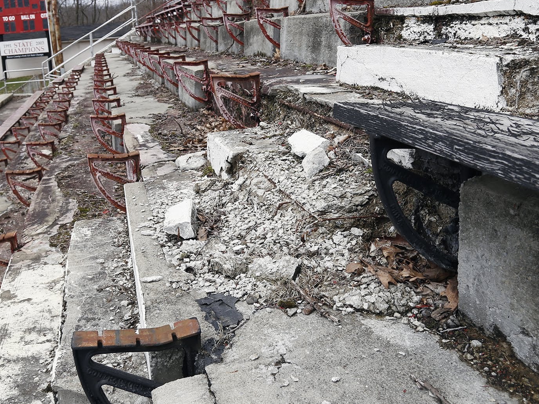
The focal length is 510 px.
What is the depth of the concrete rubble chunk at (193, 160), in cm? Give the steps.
Opposite edges: (175, 164), (206, 158)
True span ≈ 28.8 cm
Span in the image = √((206 − 175)² + (164 − 158)²) = 32 px
Distance = focal length × true span ÷ span in the image = 510 × 28.8 ÷ 32 = 459.0 cm
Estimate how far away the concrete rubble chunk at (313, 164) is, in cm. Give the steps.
Opposite edges: (303, 171), (326, 154)
True span ≈ 19.2 cm
Span in the image = √((326 − 303)² + (171 − 154)²) = 29 px
Distance = focal length × true span ÷ span in the image = 510 × 19.2 ÷ 29 = 337.7 cm
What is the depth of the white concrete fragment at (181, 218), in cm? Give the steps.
Opposite edges: (185, 198), (185, 239)
True span ≈ 25.3 cm
Span in the image = 239 − 198 = 41 px
Distance = focal length × true span ÷ span in the image = 510 × 25.3 ÷ 41 = 314.7 cm
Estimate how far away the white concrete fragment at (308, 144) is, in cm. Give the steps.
Opposite edges: (287, 141), (329, 141)
True span ≈ 30.0 cm
Span in the image = 329 − 287 = 42 px
Distance = focal length × true span ÷ span in the image = 510 × 30.0 ÷ 42 = 364.3 cm
